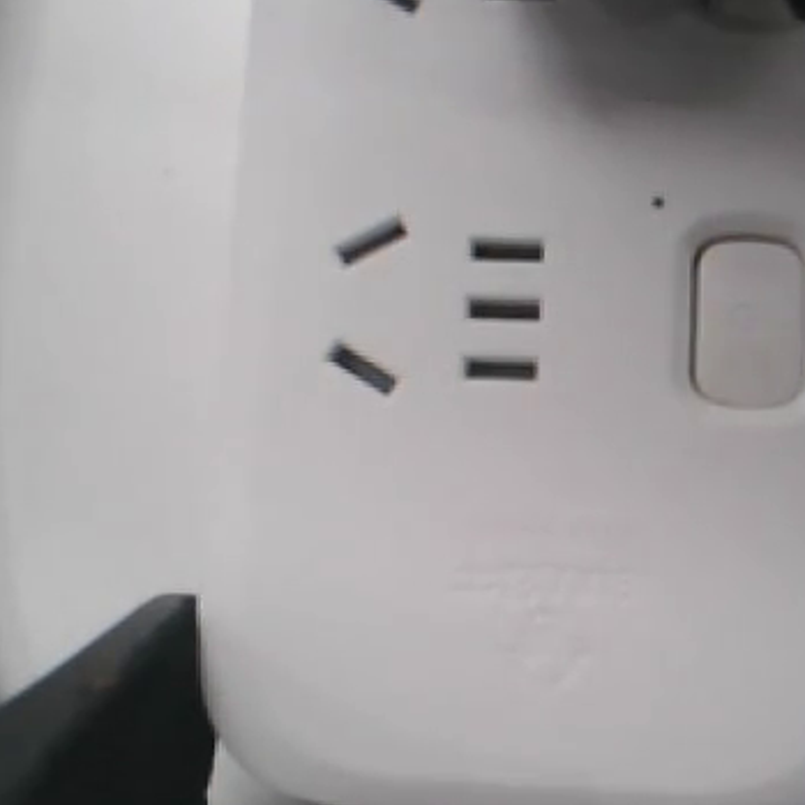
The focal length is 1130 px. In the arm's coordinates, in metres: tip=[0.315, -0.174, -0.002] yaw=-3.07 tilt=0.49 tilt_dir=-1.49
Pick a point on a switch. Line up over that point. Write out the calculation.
Switch: at (748, 280)
Where the gripper would land: (551, 717)
Gap right in the image ≈ 0.019 m
Gap up in the image ≈ 0.044 m
Image right, in the arm's axes = (cos(yaw), sin(yaw)) = (cos(-3.07), sin(-3.07)) = (-0.997, -0.072)
Image up, in the arm's axes = (-sin(yaw), cos(yaw)) = (0.072, -0.997)
Move = gap right · image right + gap up · image up = 0.019 · (-0.997, -0.072) + 0.044 · (0.072, -0.997) = (-0.016, -0.045) m
Goal = tip + move = (0.315, -0.174) + (-0.016, -0.045) = (0.299, -0.219) m
Length of the move = √((-0.016)² + (-0.045)²) = 0.048 m
Lined up before the move (within 0.02 m)? 0.048 ≥ 0.02, so no
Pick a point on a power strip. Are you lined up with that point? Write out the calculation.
Power strip: at (557, 524)
Where the gripper would land: (551, 717)
Gap right in the image ≈ 0.000 m
Gap up in the image ≈ 0.020 m
Image right, in the arm's axes = (cos(yaw), sin(yaw)) = (cos(-3.07), sin(-3.07)) = (-0.997, -0.072)
Image up, in the arm's axes = (-sin(yaw), cos(yaw)) = (0.072, -0.997)
Move = gap right · image right + gap up · image up = 0.000 · (-0.997, -0.072) + 0.020 · (0.072, -0.997) = (0.001, -0.020) m
Goal = tip + move = (0.315, -0.174) + (0.001, -0.020) = (0.316, -0.194) m
Length of the move = √(0.001² + (-0.020)²) = 0.02002 m
Lined up (within 0.02 m)? 0.02002 ≥ 0.02, so no
